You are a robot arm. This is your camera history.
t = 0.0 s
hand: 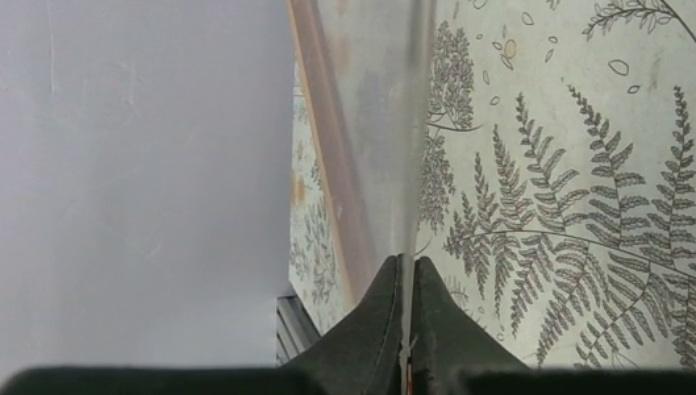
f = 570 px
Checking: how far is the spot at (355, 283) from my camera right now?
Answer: 39.5 cm
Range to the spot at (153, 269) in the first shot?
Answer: 62.5 cm
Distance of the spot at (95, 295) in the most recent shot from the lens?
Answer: 61.4 cm
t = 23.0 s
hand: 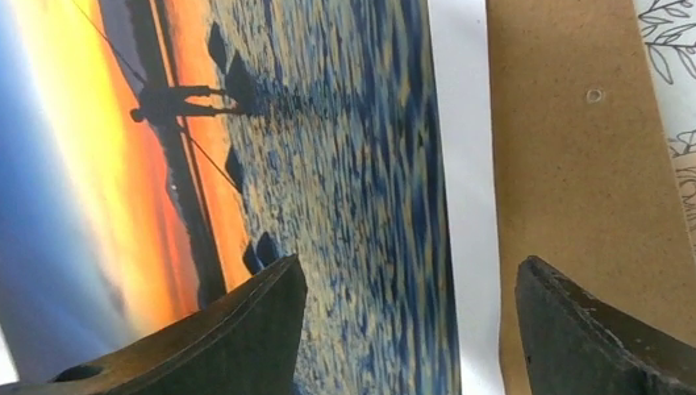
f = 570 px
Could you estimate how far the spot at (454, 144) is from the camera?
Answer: 15.7 cm
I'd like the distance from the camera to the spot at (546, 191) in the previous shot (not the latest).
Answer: 19.4 cm
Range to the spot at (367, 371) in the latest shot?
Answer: 20.4 cm
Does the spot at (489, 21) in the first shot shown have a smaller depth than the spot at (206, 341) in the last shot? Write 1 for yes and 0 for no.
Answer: 0
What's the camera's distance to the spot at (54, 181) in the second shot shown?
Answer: 25.8 cm
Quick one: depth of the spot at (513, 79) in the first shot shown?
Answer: 21.0 cm
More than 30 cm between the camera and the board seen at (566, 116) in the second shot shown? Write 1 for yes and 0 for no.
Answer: 0
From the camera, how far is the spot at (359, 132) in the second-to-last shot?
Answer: 38.3 cm
